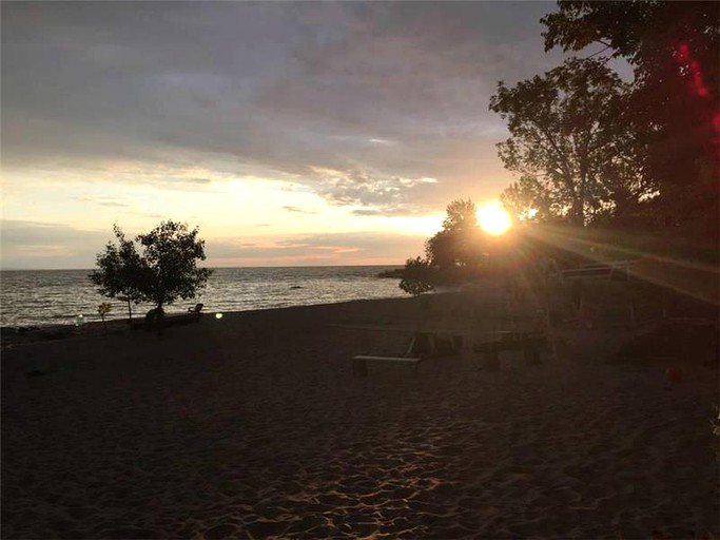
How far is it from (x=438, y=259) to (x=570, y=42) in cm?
5359

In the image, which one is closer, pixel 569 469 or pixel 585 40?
pixel 569 469

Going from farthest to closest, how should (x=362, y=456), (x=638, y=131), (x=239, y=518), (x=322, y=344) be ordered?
(x=322, y=344)
(x=638, y=131)
(x=362, y=456)
(x=239, y=518)

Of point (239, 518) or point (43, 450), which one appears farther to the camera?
point (43, 450)

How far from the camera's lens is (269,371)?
1541 centimetres

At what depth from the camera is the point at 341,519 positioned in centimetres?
572

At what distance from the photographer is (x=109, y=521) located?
5.92 m

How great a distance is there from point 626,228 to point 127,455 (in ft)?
46.5

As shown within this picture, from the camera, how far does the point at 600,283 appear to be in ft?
107

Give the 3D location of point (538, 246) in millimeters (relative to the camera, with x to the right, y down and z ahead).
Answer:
(9983, -1329, 29391)

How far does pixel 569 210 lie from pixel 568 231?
3.24 meters

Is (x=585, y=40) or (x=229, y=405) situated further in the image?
(x=229, y=405)

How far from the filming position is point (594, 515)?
17.9ft

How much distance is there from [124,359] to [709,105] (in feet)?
60.9

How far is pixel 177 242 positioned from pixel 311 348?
1120cm

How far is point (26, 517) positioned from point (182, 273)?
22.0m

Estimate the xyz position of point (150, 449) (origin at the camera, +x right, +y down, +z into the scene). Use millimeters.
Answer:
(-3381, 2897, 8453)

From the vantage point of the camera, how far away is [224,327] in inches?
1113

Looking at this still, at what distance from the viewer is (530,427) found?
8609 millimetres

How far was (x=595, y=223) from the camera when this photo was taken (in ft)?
89.1

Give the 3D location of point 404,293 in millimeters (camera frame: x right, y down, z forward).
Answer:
(6109, 3273, 72375)

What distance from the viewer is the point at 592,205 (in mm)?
27359

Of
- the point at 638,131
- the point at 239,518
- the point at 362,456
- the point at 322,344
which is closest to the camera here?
the point at 239,518
